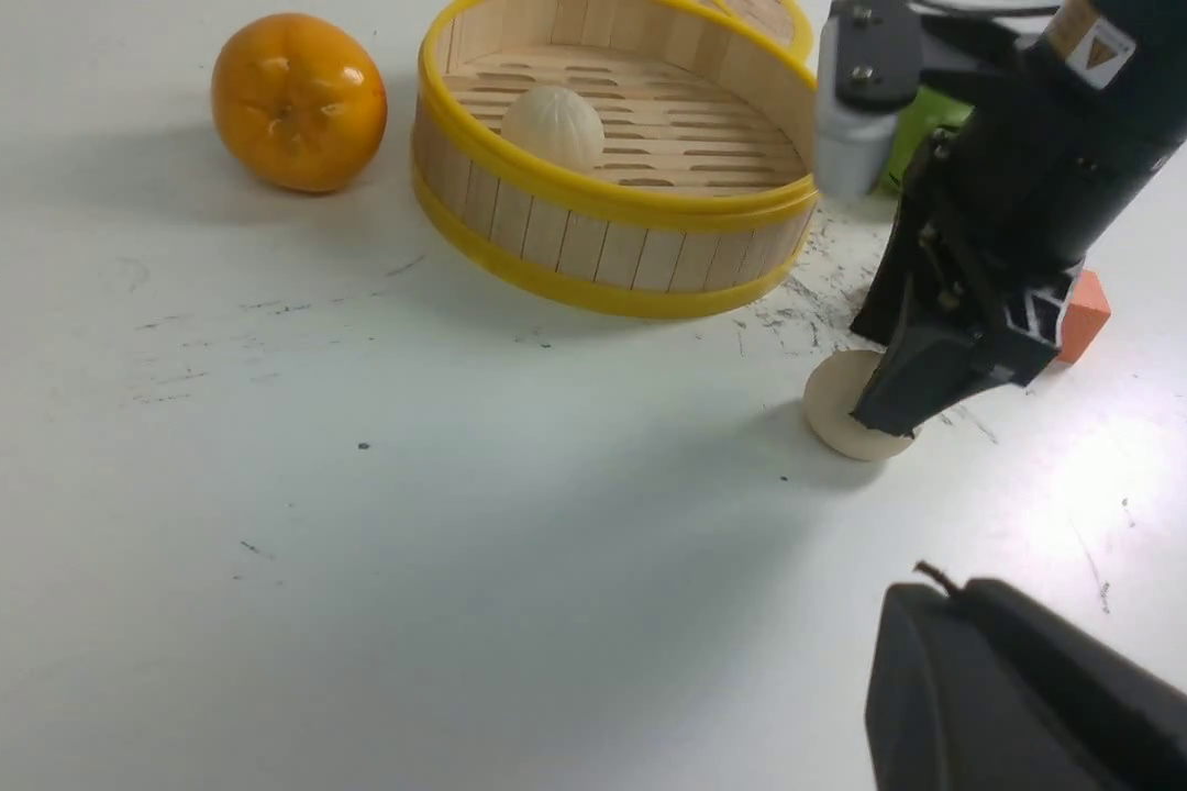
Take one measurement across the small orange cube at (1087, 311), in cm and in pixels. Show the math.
Physical size ≈ 4.5 cm
Endpoints: (1070, 362), (1099, 279)
Apparent size = √((1099 − 1070)² + (362 − 279)²) = 88 px
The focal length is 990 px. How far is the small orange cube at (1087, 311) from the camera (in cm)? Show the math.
Distance from the camera = focal length × physical size / apparent size = 990 × 4.5 / 88 = 50.6 cm
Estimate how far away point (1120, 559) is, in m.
0.43
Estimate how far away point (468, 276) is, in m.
0.48
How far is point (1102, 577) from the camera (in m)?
0.42
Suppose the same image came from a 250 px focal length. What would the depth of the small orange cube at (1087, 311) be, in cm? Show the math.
Distance from the camera = focal length × physical size / apparent size = 250 × 4.5 / 88 = 12.8 cm
